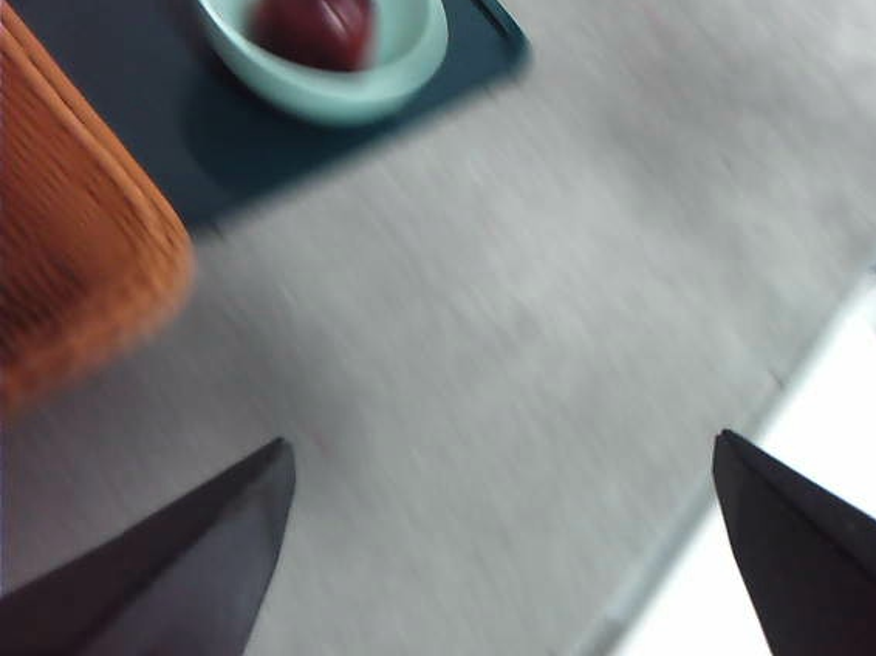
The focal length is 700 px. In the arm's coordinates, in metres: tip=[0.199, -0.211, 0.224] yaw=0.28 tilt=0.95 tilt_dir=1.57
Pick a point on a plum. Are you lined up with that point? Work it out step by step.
Plum: at (313, 17)
Going straight down, the gripper lands at: (329, 601)
Offset right in the image ≈ -0.051 m
Offset up in the image ≈ 0.257 m
Image right, in the arm's axes = (cos(yaw), sin(yaw)) = (cos(0.28), sin(0.28)) = (0.961, 0.276)
Image up, in the arm's axes = (-sin(yaw), cos(yaw)) = (-0.276, 0.961)
Move = offset right × image right + offset up × image up = -0.051 × (0.961, 0.276) + 0.257 × (-0.276, 0.961) = (-0.120, 0.233) m
Target = tip + move = (0.199, -0.211) + (-0.120, 0.233) = (0.079, 0.022) m
Distance to move = √((-0.120)² + 0.233²) = 0.262 m
Lined up (within 0.02 m)? 0.262 ≥ 0.02, so no
